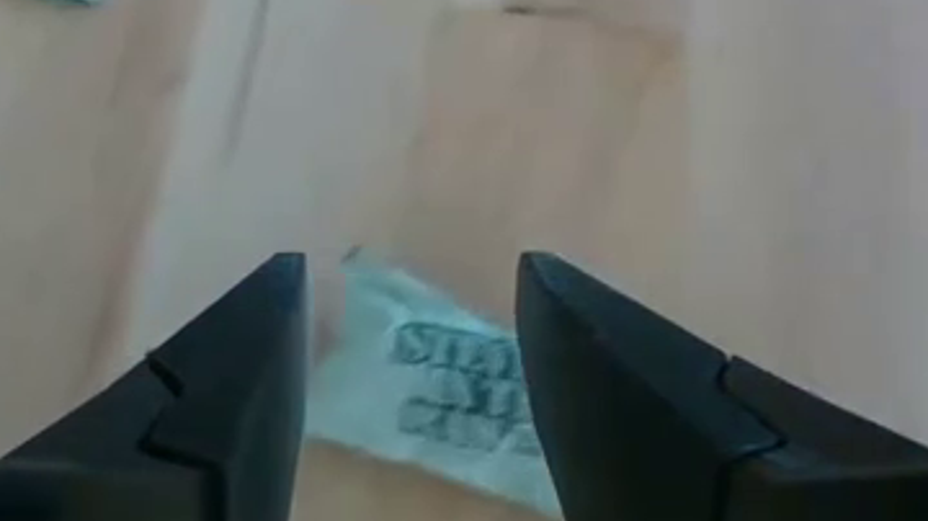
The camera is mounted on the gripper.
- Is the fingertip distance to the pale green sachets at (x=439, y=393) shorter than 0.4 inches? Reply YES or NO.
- NO
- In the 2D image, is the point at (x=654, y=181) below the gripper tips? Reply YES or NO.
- NO
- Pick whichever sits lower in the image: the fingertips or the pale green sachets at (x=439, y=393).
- the pale green sachets at (x=439, y=393)
